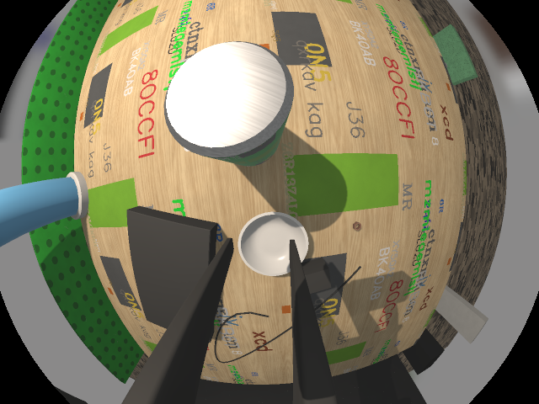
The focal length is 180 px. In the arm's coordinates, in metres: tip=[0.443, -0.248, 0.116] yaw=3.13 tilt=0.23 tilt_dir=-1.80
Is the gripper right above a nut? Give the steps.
Nut: pixel (359, 226)
Going straight down, the gripper lands at: (264, 214)
Gap right in the image ~ 0.118 m
Gap up in the image ~ -0.022 m
Image right, in the arm's axes = (cos(yaw), sin(yaw)) = (cos(3.13), sin(3.13)) = (-1.000, 0.012)
Image up, in the arm's axes = (-sin(yaw), cos(yaw)) = (-0.012, -1.000)
Move = gap right * image right + gap up * image up = 0.118 * (-1.000, 0.012) + (-0.022) * (-0.012, -1.000) = (-0.118, 0.023) m
Goal = tip + move = (0.443, -0.248) + (-0.118, 0.023) = (0.325, -0.225) m
Distance to move = sqrt((-0.118)**2 + 0.023**2) = 0.120 m
Lined up (within 0.02 m)? 0.120 >= 0.02, so no
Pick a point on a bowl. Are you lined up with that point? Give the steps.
Bowl: pixel (271, 242)
Going straight down, the gripper lands at: (264, 214)
Gap right in the image ~ 0.008 m
Gap up in the image ~ -0.038 m
Image right, in the arm's axes = (cos(yaw), sin(yaw)) = (cos(3.13), sin(3.13)) = (-1.000, 0.012)
Image up, in the arm's axes = (-sin(yaw), cos(yaw)) = (-0.012, -1.000)
Move = gap right * image right + gap up * image up = 0.008 * (-1.000, 0.012) + (-0.038) * (-0.012, -1.000) = (-0.008, 0.038) m
Goal = tip + move = (0.443, -0.248) + (-0.008, 0.038) = (0.435, -0.210) m
Distance to move = sqrt((-0.008)**2 + 0.038**2) = 0.039 m
Lined up (within 0.02 m)? 0.039 >= 0.02, so no
